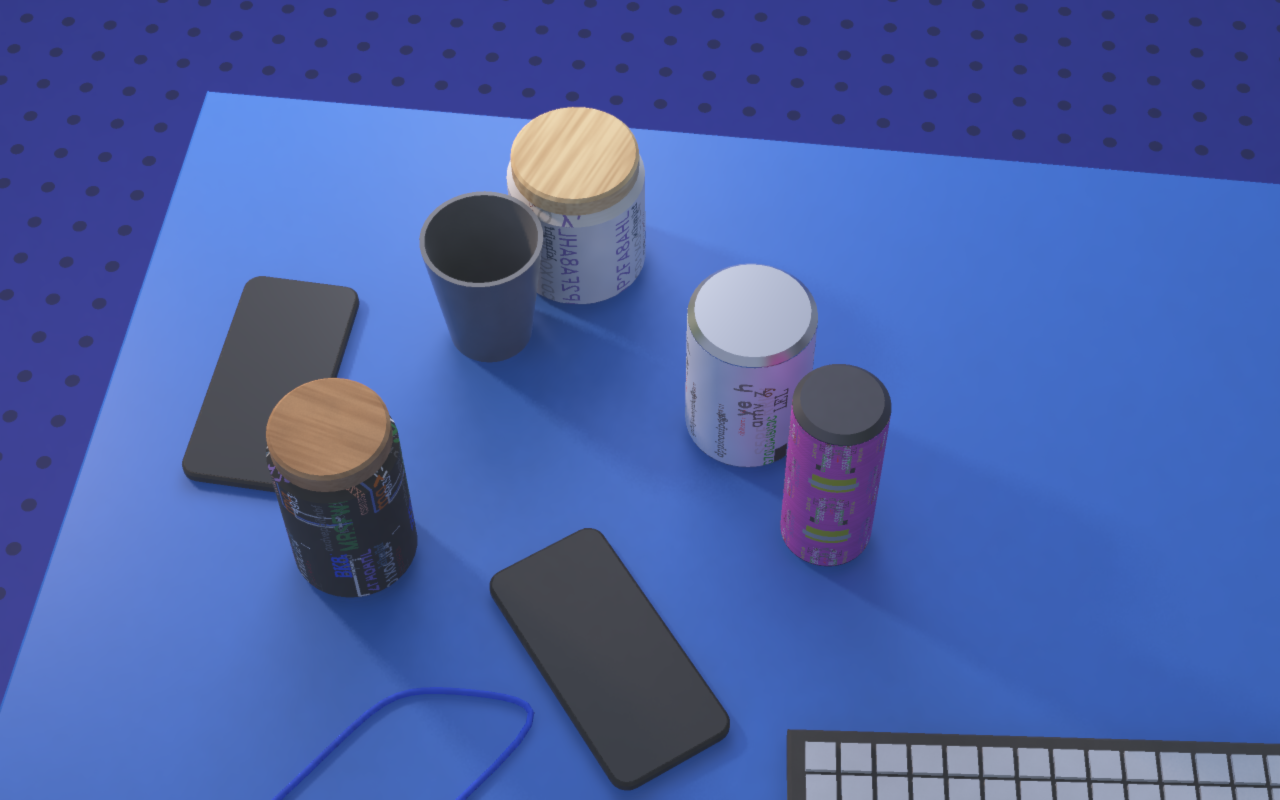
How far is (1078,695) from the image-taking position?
1.122 meters

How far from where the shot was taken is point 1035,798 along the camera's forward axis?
3.507 ft

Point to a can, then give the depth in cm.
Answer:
[834, 463], 107.8 cm

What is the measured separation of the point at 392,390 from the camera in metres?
1.245

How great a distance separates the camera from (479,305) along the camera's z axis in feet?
3.921

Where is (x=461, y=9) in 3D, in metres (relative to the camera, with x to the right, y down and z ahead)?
(-0.211, -0.462, 2.390)

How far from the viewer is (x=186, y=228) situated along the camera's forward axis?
4.332ft

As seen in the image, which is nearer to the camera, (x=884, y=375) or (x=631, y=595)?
(x=631, y=595)

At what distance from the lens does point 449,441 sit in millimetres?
1223

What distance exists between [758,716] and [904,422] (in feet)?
0.716

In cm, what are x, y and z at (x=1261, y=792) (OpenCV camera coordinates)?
(32.9, 20.8, 107.0)

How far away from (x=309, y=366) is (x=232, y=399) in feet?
0.167

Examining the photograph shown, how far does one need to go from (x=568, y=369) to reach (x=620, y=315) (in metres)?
0.053

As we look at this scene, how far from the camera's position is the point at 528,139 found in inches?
48.32

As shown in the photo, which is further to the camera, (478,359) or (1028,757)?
(478,359)

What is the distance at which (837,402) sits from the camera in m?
1.074

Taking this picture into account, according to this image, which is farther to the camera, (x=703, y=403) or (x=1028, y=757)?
(x=703, y=403)

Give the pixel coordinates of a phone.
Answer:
(263, 369)

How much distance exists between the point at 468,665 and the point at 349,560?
0.294 ft
